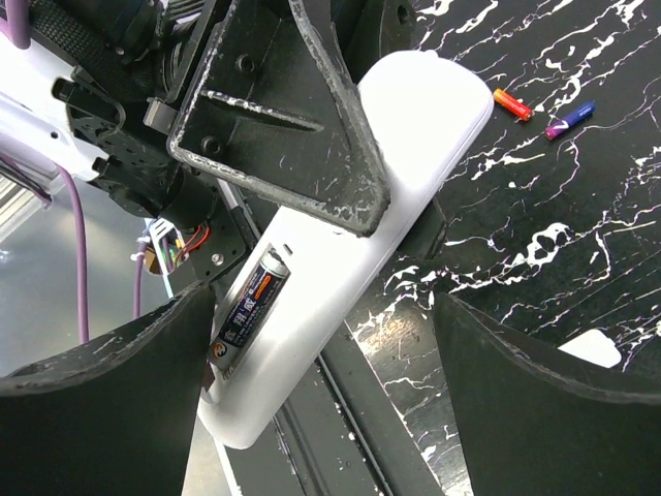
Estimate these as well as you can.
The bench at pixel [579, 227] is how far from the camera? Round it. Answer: about 33 cm
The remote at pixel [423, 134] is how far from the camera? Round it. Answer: about 11 cm
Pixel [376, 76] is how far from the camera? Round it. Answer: about 12 cm
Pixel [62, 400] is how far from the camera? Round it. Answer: about 6 cm
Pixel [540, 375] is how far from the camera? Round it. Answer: about 7 cm
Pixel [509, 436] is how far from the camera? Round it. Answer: about 8 cm
